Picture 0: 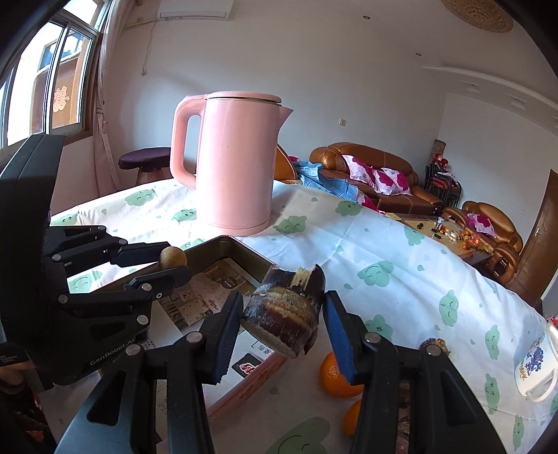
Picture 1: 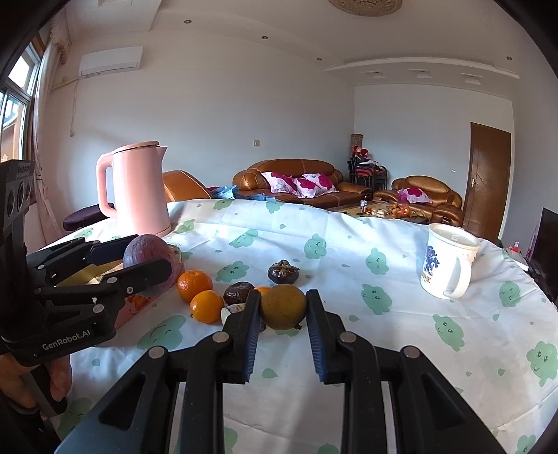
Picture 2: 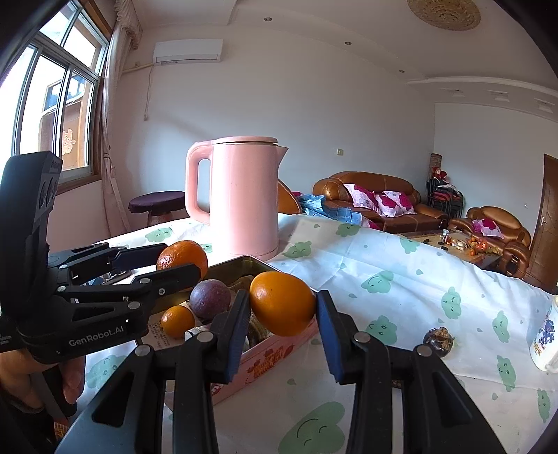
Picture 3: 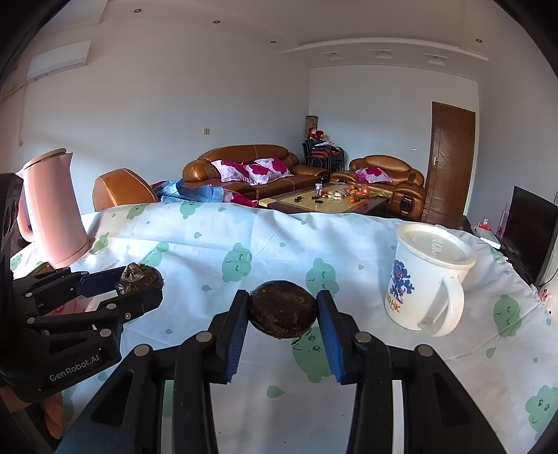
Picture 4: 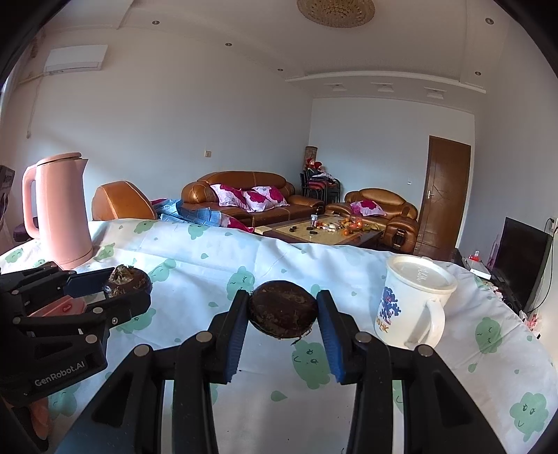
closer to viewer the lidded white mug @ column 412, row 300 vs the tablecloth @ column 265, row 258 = The lidded white mug
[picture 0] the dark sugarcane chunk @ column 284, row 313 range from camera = 0.3 ft
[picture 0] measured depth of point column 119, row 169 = 5.7 ft
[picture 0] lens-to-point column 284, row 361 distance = 0.6 ft
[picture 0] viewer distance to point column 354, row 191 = 4.9 ft
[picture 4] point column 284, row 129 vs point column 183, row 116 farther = Point column 284, row 129
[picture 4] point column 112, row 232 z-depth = 1.2 ft
